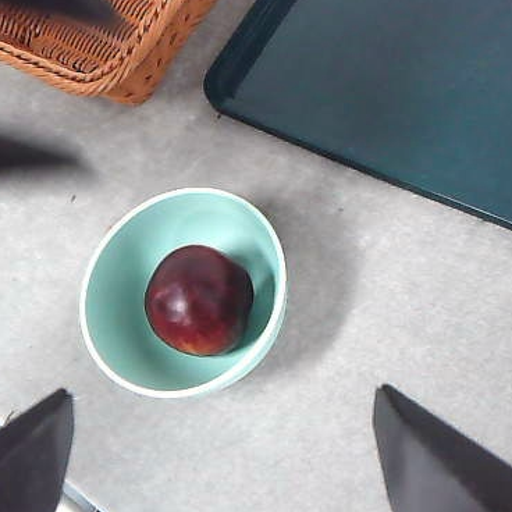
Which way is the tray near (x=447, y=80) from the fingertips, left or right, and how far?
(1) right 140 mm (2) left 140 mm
(1) right 140 mm
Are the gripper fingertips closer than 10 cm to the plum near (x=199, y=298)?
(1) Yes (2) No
(2) No
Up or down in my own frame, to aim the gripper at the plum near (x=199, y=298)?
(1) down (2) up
(1) down
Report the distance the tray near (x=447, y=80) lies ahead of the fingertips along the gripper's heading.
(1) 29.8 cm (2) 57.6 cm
(1) 29.8 cm
